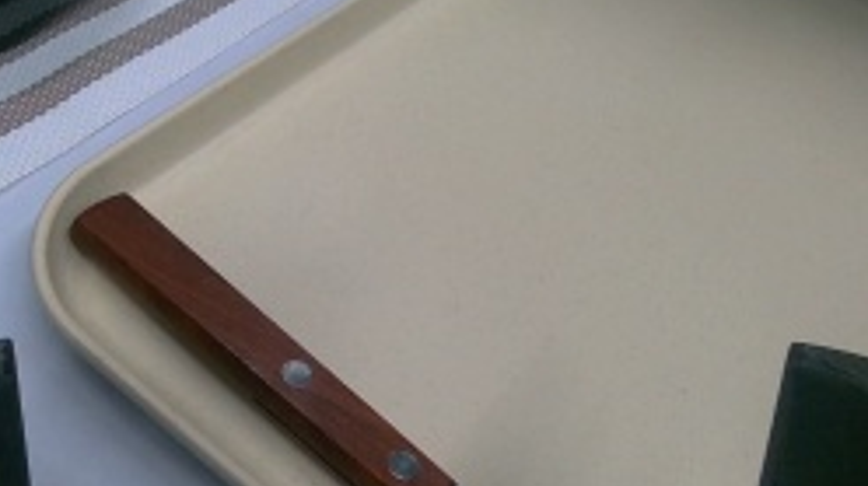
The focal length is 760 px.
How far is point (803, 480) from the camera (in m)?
0.081
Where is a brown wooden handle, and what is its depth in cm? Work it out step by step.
Pixel: (120, 236)
Edge pixels: (242, 381), (284, 334)
Size in pixels = sqrt((284 - 242)^2 + (381 - 334)^2) = 63 px
Real size ≈ 1.3 cm
Distance = focal length * real size / size in pixels = 760 * 1.3 / 63 = 15.7 cm
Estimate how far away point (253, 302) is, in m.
0.172
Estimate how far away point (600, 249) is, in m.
0.195
